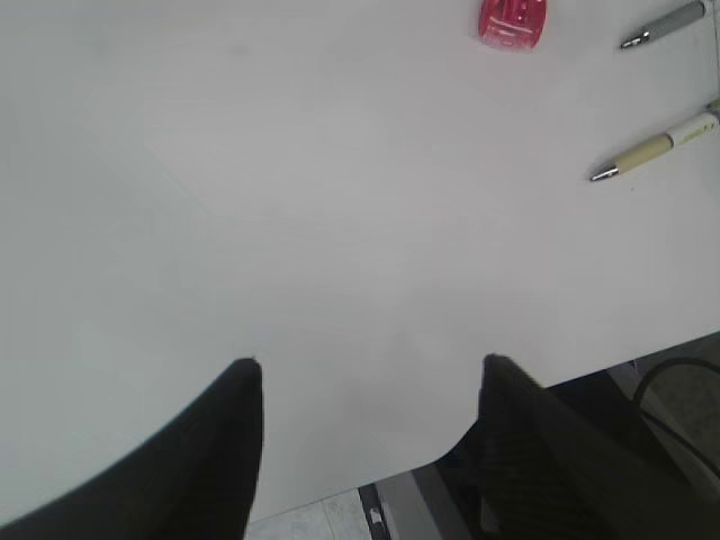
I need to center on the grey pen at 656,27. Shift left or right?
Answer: Right.
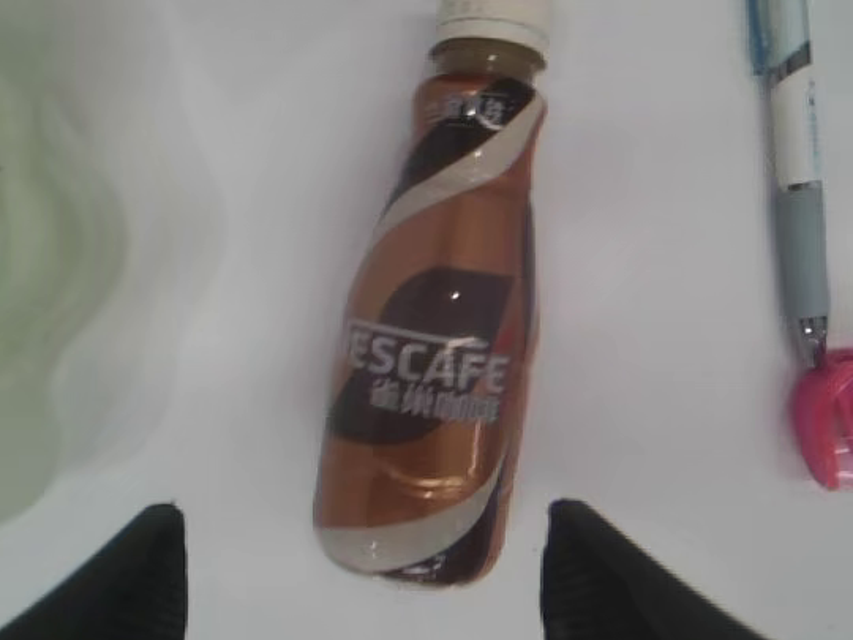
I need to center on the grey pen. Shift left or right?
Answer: Right.
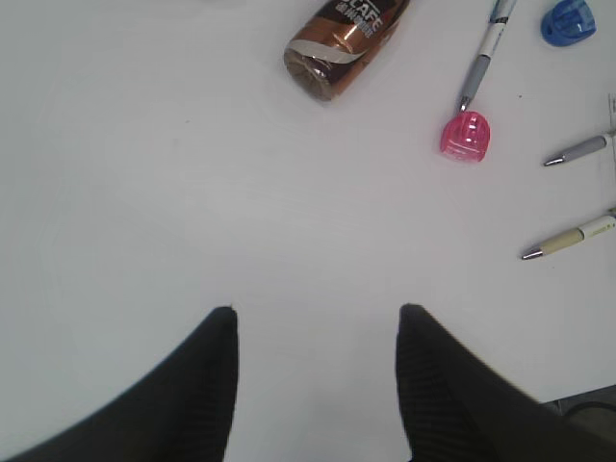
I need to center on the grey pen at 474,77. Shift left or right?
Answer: Right.
